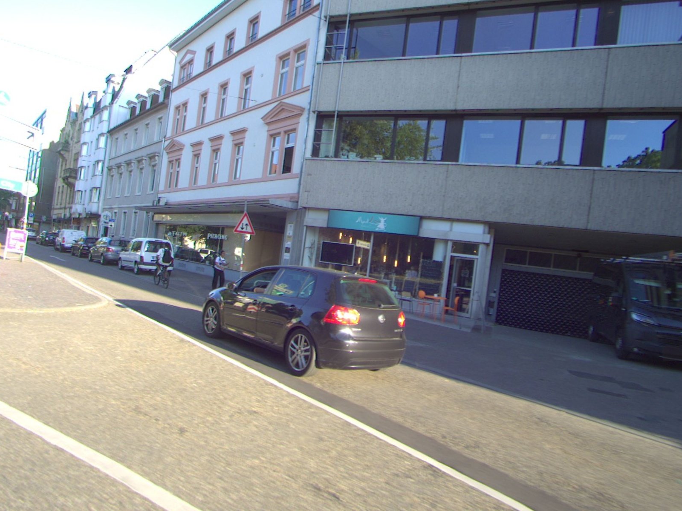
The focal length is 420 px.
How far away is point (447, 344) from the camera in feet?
33.5

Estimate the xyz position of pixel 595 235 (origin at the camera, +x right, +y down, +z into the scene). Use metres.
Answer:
(8.77, -0.66, 14.55)

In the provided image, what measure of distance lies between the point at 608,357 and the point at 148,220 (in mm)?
32083

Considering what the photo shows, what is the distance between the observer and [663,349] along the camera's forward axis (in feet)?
30.6

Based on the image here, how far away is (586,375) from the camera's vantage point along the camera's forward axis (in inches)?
324

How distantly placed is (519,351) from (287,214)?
39.2ft

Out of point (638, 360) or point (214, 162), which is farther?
point (214, 162)

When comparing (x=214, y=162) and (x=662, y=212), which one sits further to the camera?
(x=214, y=162)

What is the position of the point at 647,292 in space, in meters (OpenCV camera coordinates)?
(8.30, 0.96, 11.39)

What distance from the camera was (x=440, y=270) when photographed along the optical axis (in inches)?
627

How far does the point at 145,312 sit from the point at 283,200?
10.6 meters

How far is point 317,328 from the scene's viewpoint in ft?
17.6

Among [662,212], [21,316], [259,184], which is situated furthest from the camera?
[259,184]

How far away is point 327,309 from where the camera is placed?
5454 millimetres

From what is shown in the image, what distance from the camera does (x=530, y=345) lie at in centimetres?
1096

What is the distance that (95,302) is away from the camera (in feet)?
31.8

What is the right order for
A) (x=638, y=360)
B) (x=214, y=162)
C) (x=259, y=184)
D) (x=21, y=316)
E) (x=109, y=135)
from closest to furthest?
(x=21, y=316) < (x=638, y=360) < (x=259, y=184) < (x=214, y=162) < (x=109, y=135)

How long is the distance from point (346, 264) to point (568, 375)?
33.8 ft

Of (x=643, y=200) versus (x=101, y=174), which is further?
(x=101, y=174)

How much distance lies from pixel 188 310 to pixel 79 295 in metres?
2.67

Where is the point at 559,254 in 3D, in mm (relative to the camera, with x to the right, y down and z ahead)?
(8786, -15, 16979)

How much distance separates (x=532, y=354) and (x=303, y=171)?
12138 mm

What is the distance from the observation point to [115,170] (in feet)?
134
